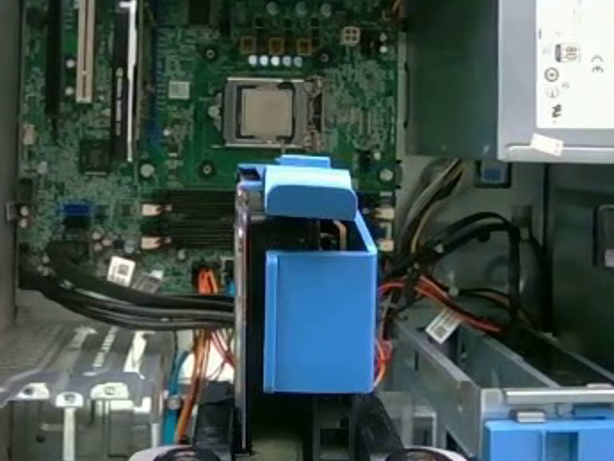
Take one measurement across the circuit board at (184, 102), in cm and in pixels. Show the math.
True size ≈ 24.4 cm
Opposite edges: (22, 98), (397, 109)
Apparent size = sqrt((397 - 22)^2 + (109 - 98)^2) = 375 px
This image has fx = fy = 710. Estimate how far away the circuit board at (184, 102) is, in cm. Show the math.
Depth = focal length * true size / apparent size = 710 * 24.4 / 375 = 46.2 cm
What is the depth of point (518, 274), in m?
0.459
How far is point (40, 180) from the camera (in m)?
0.448
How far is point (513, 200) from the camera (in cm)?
48.1
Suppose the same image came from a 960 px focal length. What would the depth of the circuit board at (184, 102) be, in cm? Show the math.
Depth = focal length * true size / apparent size = 960 * 24.4 / 375 = 62.5 cm
